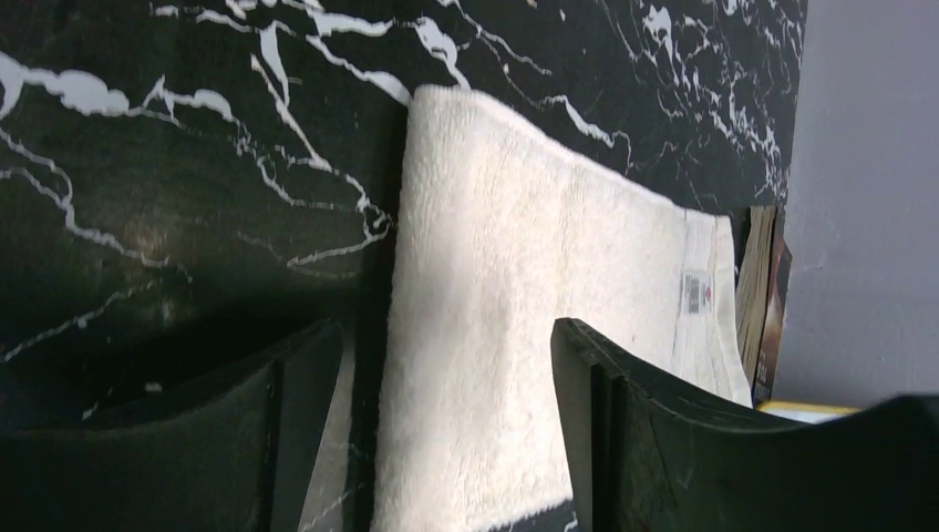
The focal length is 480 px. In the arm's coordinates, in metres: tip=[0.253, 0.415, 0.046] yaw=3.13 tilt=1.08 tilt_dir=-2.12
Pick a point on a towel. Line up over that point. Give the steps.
Towel: at (520, 276)
Spot straight below the gripper: (417, 322)
Gap right in the image ≈ 0.052 m
Gap up in the image ≈ 0.015 m
Image right, in the arm's axes = (cos(yaw), sin(yaw)) = (cos(3.13), sin(3.13)) = (-1.000, 0.012)
Image up, in the arm's axes = (-sin(yaw), cos(yaw)) = (-0.012, -1.000)
Move = gap right × image right + gap up × image up = 0.052 × (-1.000, 0.012) + 0.015 × (-0.012, -1.000) = (-0.052, -0.014) m
New position = tip + move = (0.253, 0.415) + (-0.052, -0.014) = (0.201, 0.401) m
Length of the move = √((-0.052)² + (-0.014)²) = 0.054 m
Lined up to begin with (within 0.02 m)? 0.054 ≥ 0.02, so no
